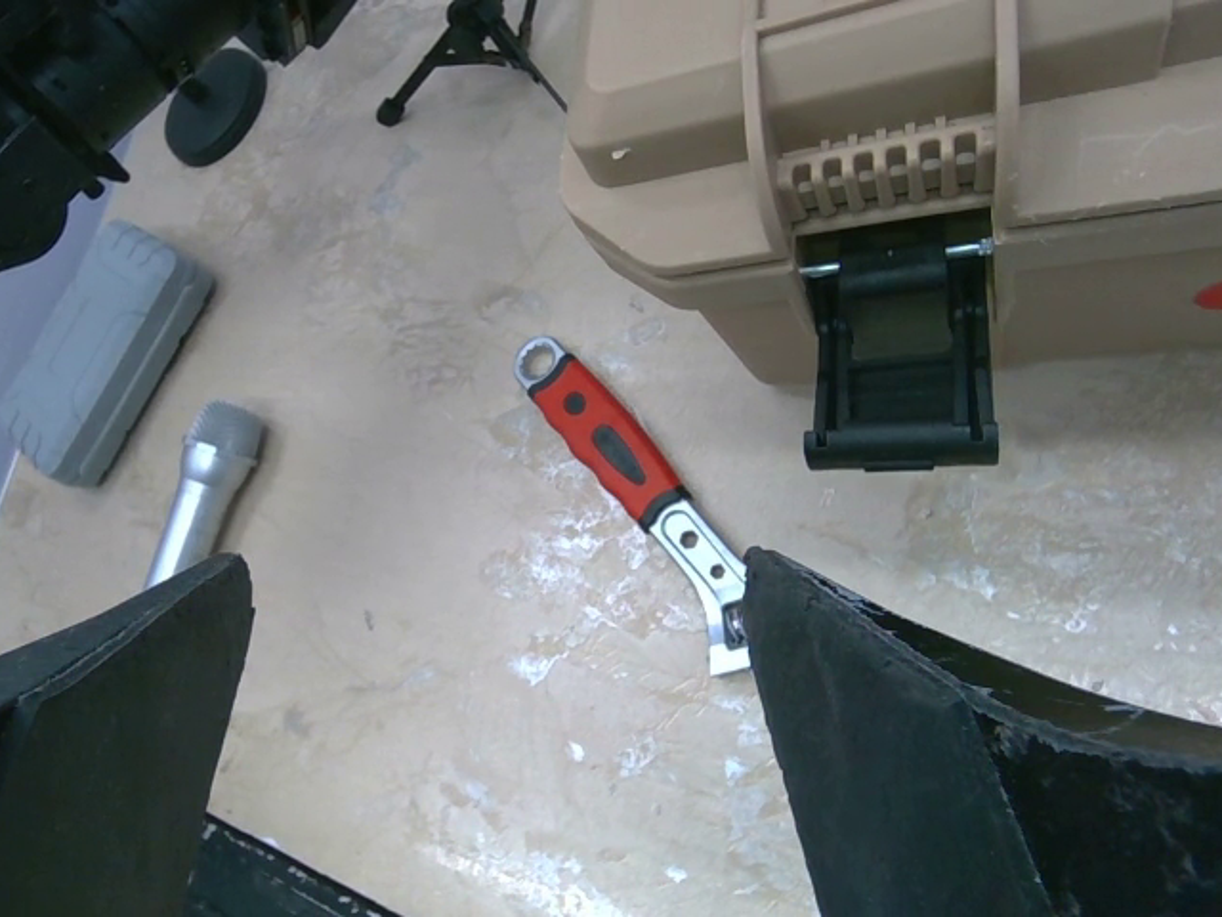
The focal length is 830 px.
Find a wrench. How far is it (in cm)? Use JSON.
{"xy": [587, 415], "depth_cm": 43.8}
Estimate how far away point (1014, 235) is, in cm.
20.7
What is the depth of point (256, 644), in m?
0.529
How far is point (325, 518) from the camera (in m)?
0.528
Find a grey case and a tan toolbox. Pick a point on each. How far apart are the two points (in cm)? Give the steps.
Grey case: at (136, 295), depth ≈ 62.5 cm
Tan toolbox: at (818, 138), depth ≈ 21.6 cm
Difference in the image plane ≈ 36.0 cm
Depth difference = 62.5 − 21.6 = 40.9 cm
Total distance = √(difference in the image plane² + depth difference²) = √(36.0² + 40.9²) = 54.5 cm
